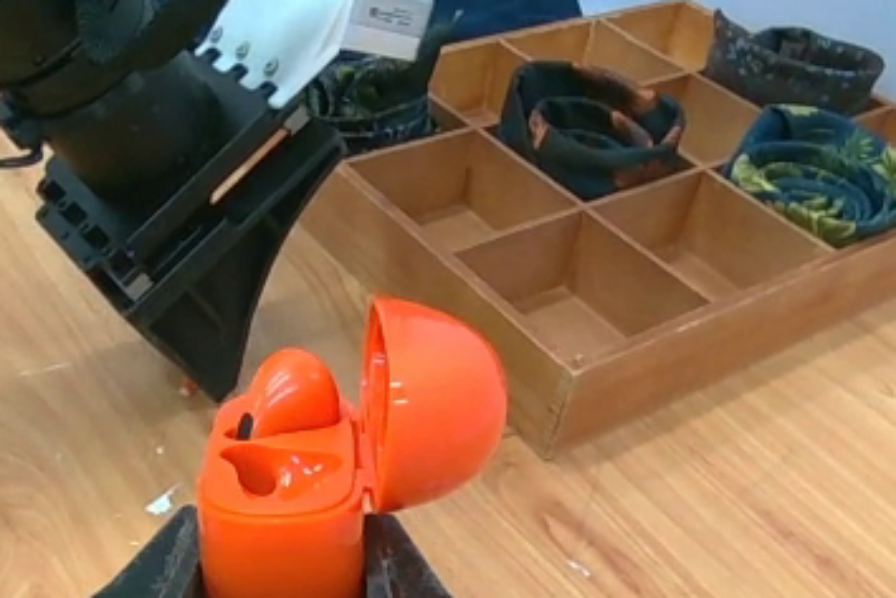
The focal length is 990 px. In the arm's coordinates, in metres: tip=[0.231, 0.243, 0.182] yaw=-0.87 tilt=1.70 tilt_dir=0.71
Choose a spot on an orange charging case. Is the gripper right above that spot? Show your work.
Orange charging case: at (302, 462)
Where the gripper would land: (289, 535)
Offset right in the picture ≈ 0.001 m
Offset up in the picture ≈ -0.008 m, after correcting for the viewing angle (in raw pixels, the point is above the landing spot)
Picture right, in the arm's axes = (cos(yaw), sin(yaw)) = (cos(-0.87), sin(-0.87)) = (0.645, -0.764)
Picture up, in the arm's axes = (-sin(yaw), cos(yaw)) = (0.764, 0.645)
Move = offset right * picture right + offset up * picture up = 0.001 * (0.645, -0.764) + (-0.008) * (0.764, 0.645) = (-0.005, -0.006) m
Target = tip + move = (0.231, 0.243) + (-0.005, -0.006) = (0.226, 0.237) m
Length of the move = sqrt((-0.005)^2 + (-0.006)^2) = 0.008 m
Lined up (within 0.02 m)? 0.008 < 0.02, so yes
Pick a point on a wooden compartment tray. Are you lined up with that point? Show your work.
Wooden compartment tray: at (618, 305)
Where the gripper would land: (289, 535)
Offset right in the picture ≈ 0.158 m
Offset up in the picture ≈ 0.280 m
Picture right, in the arm's axes = (cos(yaw), sin(yaw)) = (cos(-0.87), sin(-0.87)) = (0.645, -0.764)
Picture up, in the arm's axes = (-sin(yaw), cos(yaw)) = (0.764, 0.645)
Move = offset right * picture right + offset up * picture up = 0.158 * (0.645, -0.764) + 0.280 * (0.764, 0.645) = (0.316, 0.060) m
Target = tip + move = (0.231, 0.243) + (0.316, 0.060) = (0.547, 0.303) m
Length of the move = sqrt(0.316^2 + 0.060^2) = 0.322 m
Lined up (within 0.02 m)? 0.322 >= 0.02, so no
